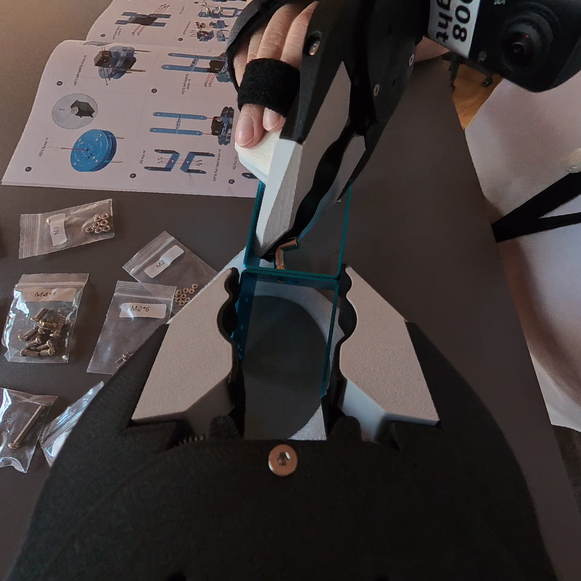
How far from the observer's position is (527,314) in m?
0.191

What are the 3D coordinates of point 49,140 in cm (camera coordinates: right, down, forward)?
(-21.8, -13.5, 22.0)

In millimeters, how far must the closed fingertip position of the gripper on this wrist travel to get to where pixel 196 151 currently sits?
155

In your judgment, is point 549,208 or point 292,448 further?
point 549,208

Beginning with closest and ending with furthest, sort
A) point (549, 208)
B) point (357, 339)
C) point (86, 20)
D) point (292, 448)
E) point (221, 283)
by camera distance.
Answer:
point (292, 448) < point (357, 339) < point (221, 283) < point (549, 208) < point (86, 20)

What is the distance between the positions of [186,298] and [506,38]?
0.709 ft

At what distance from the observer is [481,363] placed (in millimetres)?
159

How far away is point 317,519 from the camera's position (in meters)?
0.043

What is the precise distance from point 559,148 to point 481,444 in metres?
0.235

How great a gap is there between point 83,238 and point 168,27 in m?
0.298

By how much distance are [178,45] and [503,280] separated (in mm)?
407

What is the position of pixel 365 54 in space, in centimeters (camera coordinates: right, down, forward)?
(3.6, -11.3, 11.7)

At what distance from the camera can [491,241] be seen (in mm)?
194

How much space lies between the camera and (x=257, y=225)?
14.2 centimetres

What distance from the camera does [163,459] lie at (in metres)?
0.051

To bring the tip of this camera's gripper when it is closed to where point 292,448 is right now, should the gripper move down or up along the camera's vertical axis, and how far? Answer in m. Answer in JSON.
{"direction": "down", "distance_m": 0.048}

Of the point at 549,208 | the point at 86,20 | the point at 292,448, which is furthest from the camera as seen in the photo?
the point at 86,20

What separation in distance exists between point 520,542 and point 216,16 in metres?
0.490

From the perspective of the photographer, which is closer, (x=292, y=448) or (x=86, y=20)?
(x=292, y=448)

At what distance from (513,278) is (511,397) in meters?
0.101

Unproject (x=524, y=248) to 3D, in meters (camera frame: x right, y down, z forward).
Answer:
(0.185, -0.033, 0.193)

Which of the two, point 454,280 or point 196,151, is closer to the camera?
point 454,280

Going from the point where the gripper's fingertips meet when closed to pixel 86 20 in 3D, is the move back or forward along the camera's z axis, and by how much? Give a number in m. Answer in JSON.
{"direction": "forward", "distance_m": 0.145}

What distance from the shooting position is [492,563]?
3.8 centimetres

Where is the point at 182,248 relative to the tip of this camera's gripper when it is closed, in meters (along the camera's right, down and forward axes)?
(-0.082, -0.017, 0.033)

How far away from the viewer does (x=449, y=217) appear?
20.2 cm

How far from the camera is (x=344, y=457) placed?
50 mm
